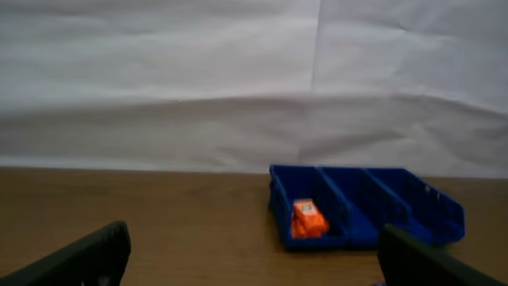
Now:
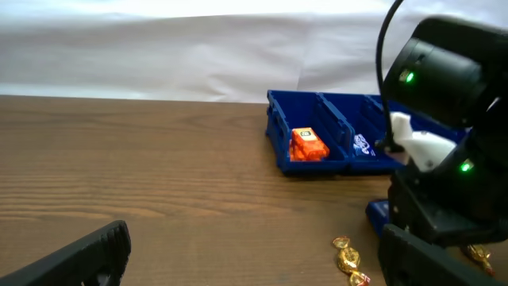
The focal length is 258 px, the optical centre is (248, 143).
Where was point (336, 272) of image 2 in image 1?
out of view
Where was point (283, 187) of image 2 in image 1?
[286, 264]
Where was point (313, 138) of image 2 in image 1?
[314, 213]
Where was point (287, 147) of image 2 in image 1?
[289, 223]
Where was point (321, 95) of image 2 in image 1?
[321, 170]
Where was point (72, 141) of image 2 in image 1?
[83, 215]
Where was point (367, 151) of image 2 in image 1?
[366, 225]
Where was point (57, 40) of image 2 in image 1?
[81, 119]
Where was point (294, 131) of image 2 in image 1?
[295, 206]
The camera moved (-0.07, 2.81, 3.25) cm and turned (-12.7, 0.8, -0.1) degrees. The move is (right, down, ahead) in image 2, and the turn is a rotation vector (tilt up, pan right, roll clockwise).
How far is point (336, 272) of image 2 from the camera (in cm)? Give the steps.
Same point in image 1: out of view, so can't triangulate
Estimated depth ≈ 26.9 cm
